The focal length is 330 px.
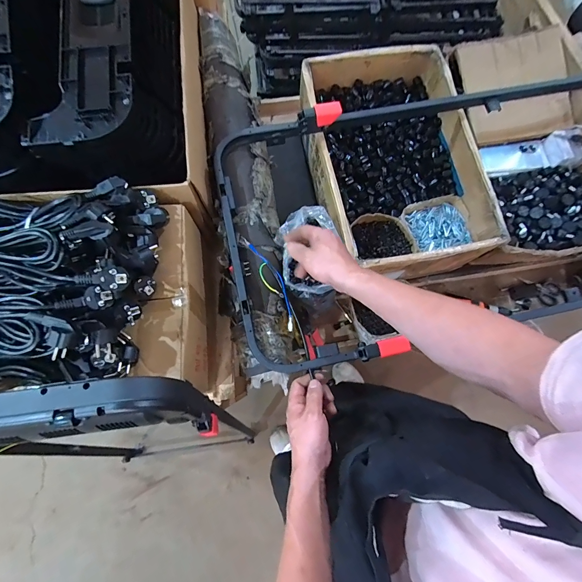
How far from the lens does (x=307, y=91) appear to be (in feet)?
2.467

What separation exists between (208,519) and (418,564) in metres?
1.358

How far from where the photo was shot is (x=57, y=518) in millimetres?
1280

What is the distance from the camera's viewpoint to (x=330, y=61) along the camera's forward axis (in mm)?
802

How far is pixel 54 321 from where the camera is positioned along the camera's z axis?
42.4cm

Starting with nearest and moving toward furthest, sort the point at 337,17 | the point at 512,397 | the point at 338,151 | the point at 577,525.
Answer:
1. the point at 577,525
2. the point at 512,397
3. the point at 338,151
4. the point at 337,17

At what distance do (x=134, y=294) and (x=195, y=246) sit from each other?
0.161m

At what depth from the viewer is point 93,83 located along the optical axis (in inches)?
20.89

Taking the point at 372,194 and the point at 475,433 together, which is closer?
the point at 475,433

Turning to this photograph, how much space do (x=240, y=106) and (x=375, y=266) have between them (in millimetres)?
461

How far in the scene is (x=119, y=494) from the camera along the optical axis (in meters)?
1.325

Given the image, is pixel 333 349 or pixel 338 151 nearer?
pixel 333 349

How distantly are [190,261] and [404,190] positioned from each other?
57.6 cm

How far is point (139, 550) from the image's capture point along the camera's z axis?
1.315m

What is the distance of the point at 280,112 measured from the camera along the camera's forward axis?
967mm

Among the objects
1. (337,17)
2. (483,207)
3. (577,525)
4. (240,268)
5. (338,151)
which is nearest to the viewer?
(577,525)

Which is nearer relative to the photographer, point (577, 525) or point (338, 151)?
point (577, 525)

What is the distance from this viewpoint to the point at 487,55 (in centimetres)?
85.8

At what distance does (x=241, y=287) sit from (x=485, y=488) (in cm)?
44.5

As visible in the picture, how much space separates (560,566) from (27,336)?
0.592 meters

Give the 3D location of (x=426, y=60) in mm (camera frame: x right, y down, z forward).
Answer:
(338, -574, 811)

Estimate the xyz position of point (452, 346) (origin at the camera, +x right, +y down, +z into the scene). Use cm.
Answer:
(21.1, 7.3, 42.5)

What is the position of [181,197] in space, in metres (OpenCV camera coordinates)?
(-0.195, -0.167, 0.581)
